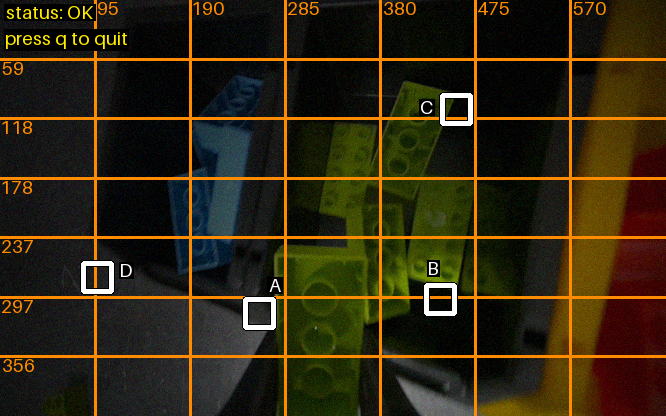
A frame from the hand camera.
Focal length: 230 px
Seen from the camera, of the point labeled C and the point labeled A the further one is the point labeled C.
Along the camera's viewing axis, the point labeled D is 26.3 cm out.
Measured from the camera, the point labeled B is 15.5 cm away.
